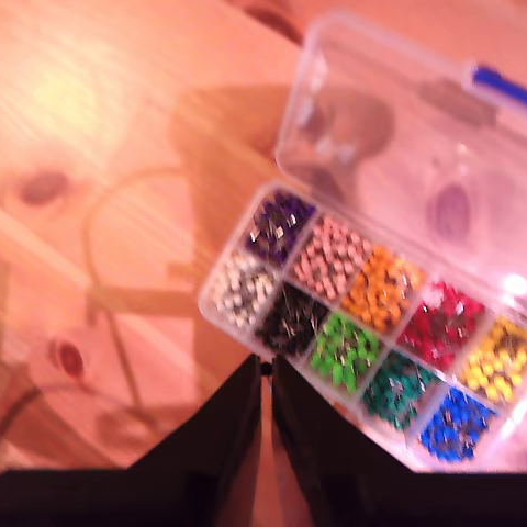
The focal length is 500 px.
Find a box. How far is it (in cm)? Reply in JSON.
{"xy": [397, 271], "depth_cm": 19.5}
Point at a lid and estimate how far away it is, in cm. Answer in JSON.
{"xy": [419, 143], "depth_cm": 20.1}
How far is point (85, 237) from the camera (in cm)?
23.8
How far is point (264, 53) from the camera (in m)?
0.22
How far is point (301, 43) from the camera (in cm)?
21.2
